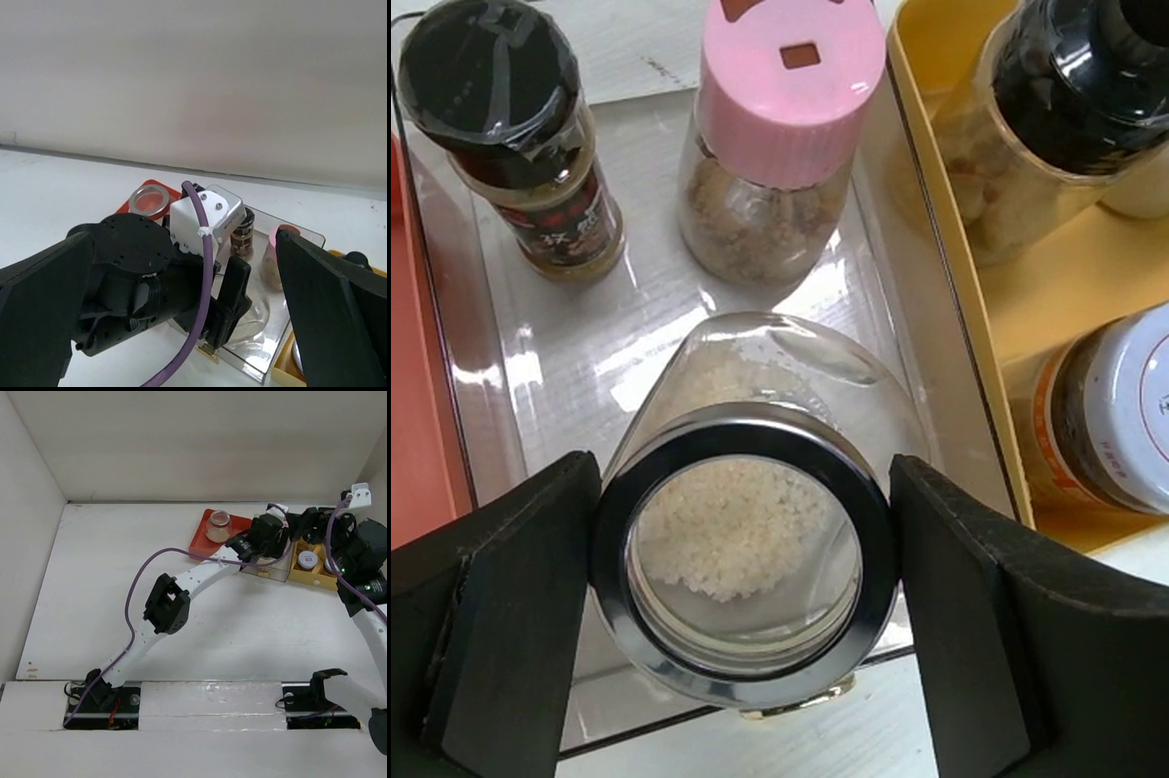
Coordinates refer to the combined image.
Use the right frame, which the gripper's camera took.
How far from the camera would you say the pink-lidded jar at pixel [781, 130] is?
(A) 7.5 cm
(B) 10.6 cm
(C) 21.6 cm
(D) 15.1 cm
(D) 15.1 cm
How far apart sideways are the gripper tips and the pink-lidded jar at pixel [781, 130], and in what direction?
Right: 0.8 cm
